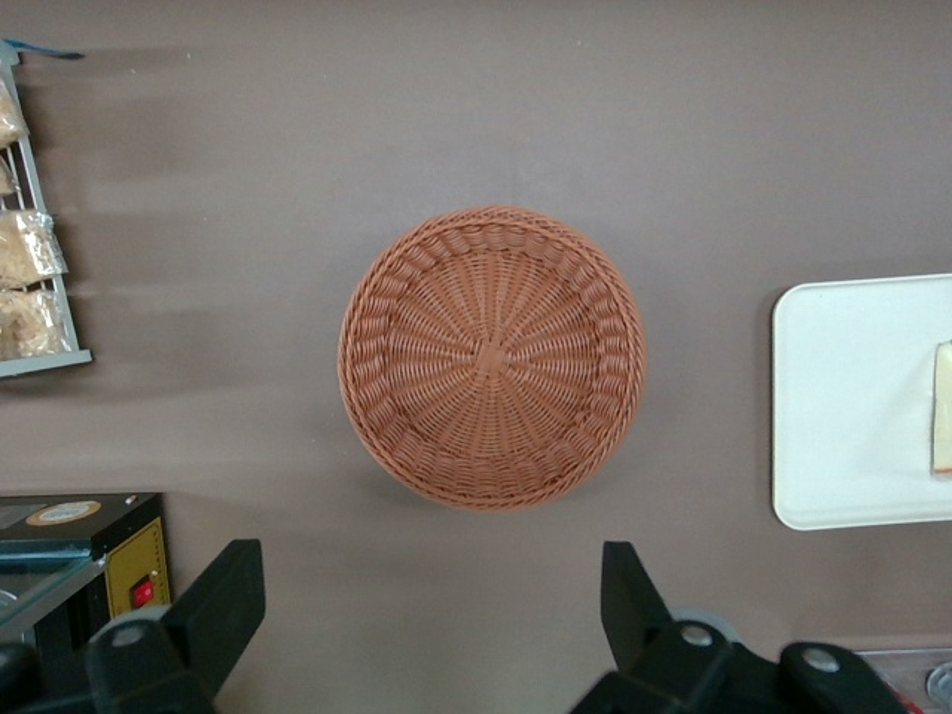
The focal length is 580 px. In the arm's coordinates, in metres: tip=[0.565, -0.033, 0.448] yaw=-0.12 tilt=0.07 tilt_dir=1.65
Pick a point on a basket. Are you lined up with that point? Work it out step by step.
Basket: at (491, 357)
Where the gripper would land: (471, 372)
Gap right in the picture ≈ 0.020 m
Gap up in the picture ≈ 0.016 m
Picture right, in the arm's axes = (cos(yaw), sin(yaw)) = (cos(-0.12), sin(-0.12)) = (0.993, -0.120)
Picture up, in the arm's axes = (-sin(yaw), cos(yaw)) = (0.120, 0.993)
Move = gap right × picture right + gap up × picture up = 0.020 × (0.993, -0.120) + 0.016 × (0.120, 0.993) = (0.022, 0.013) m
Goal = tip + move = (0.565, -0.033) + (0.022, 0.013) = (0.587, -0.020) m
Distance to move = √(0.022² + 0.013²) = 0.026 m
Lined up (within 0.02 m)? 0.026 ≥ 0.02, so no
